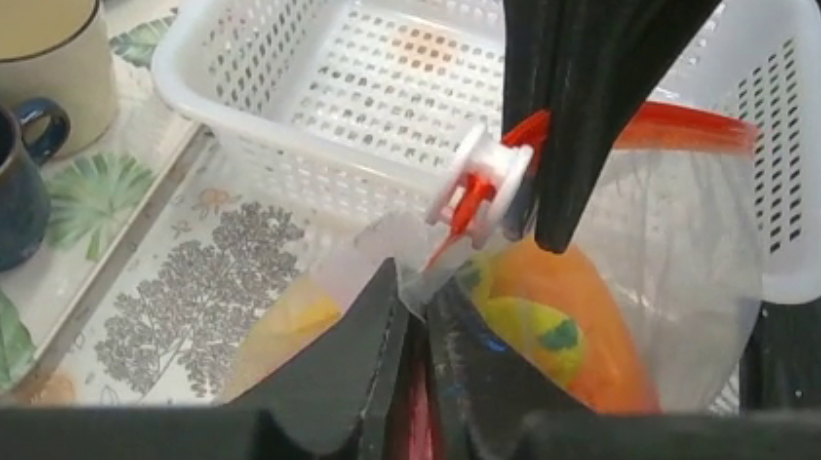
**In the camera image, does the red-orange zip strip at (675, 125) fail to be on the gripper's left?**
yes

**Working right-to-left across the frame, which of the white slider at (476, 191) and the red-orange zip strip at (675, 125) gets handled last, the white slider at (476, 191) or the red-orange zip strip at (675, 125)?**
the white slider

